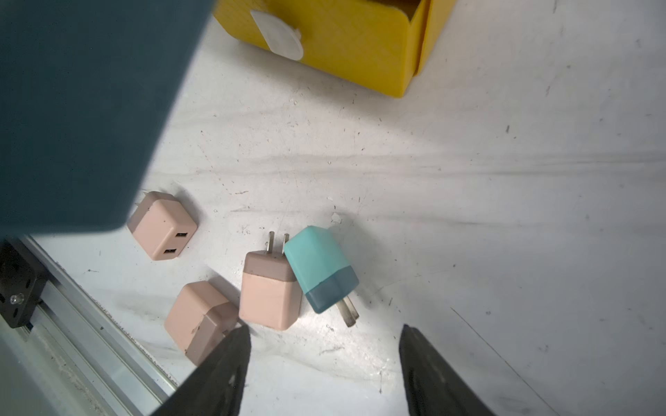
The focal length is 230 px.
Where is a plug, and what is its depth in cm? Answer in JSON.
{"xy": [324, 273], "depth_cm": 13.9}
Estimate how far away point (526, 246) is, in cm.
14.5
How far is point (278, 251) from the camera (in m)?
0.19
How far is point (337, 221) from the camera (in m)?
0.18
